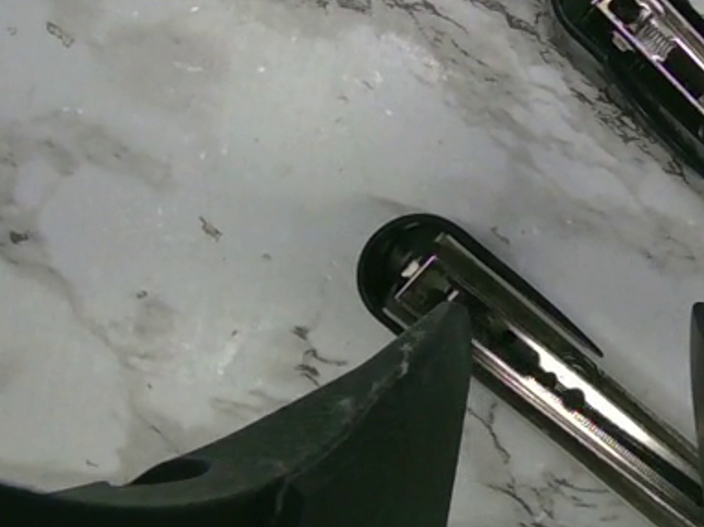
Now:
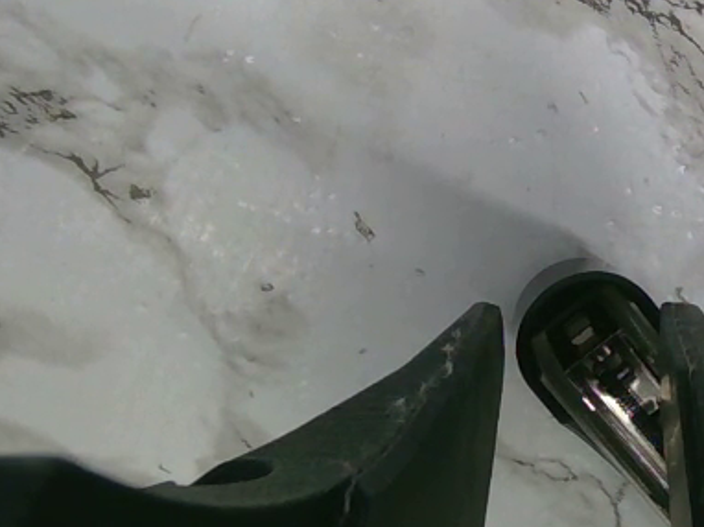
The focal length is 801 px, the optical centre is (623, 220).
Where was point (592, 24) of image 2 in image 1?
[360, 24]
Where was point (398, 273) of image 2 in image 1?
[248, 261]
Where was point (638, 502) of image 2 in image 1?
[512, 421]
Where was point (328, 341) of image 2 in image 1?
[203, 330]
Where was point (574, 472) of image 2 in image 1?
hidden
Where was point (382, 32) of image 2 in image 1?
[186, 67]
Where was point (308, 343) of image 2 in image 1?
[187, 334]
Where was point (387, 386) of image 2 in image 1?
on the gripper
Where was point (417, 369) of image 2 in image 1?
on the gripper
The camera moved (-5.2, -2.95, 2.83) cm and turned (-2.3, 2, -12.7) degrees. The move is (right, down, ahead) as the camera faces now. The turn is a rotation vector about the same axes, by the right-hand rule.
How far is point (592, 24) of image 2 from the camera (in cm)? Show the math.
Same point in image 1: (360, 24)
Lens distortion: small
Corrected for the turn = (360, 24) rotated by (2.3, -2, 12.7) degrees = (380, -70)
Shift in x = 380 − 592 = -212 px
Pixels from centre = 380 − 623 = -243 px
Depth = (focal length × move right − pixels from centre × move ahead) / shift = (801 × (-5.2) − (-243) × 2.83) / (-212) = (-4165.2 − (-687.69)) / (-212) = -3477.51 / (-212) = 16.4 cm
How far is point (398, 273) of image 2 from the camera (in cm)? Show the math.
Same point in image 1: (248, 261)
Lens distortion: small
Corrected for the turn = (248, 261) rotated by (2.3, -2, 12.7) degrees = (217, 141)
Shift in x = 217 − 398 = -181 px
Pixels from centre = 217 − 623 = -406 px
Depth = (focal length × move right − pixels from centre × move ahead) / shift = (801 × (-5.2) − (-406) × 2.83) / (-181) = (-4165.2 − (-1148.98)) / (-181) = -3016.22 / (-181) = 16.7 cm
